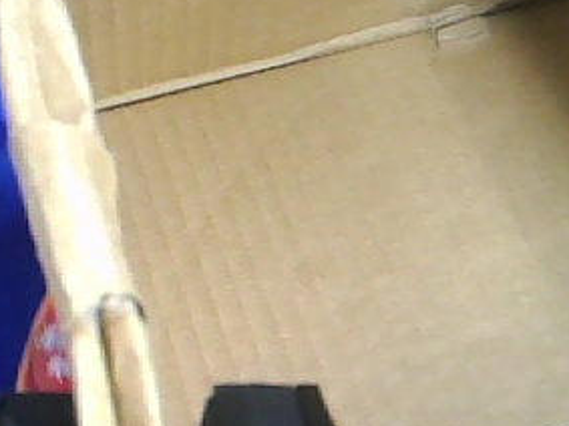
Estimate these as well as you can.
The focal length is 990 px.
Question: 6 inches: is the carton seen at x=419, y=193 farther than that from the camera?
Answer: yes

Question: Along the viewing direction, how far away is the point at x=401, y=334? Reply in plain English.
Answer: Roughly 12.6 inches.

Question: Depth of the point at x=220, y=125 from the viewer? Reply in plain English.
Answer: Around 13.6 inches.

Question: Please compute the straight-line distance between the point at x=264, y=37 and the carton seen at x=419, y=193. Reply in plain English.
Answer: Looks like 2.9 inches.

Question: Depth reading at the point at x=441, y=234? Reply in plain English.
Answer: Roughly 13.3 inches from the viewpoint.

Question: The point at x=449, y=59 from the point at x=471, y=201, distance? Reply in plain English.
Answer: My estimate is 2.2 inches.

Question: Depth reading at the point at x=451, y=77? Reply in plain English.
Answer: Around 14.4 inches.

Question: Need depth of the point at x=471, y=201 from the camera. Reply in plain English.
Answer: Maybe 13.6 inches.

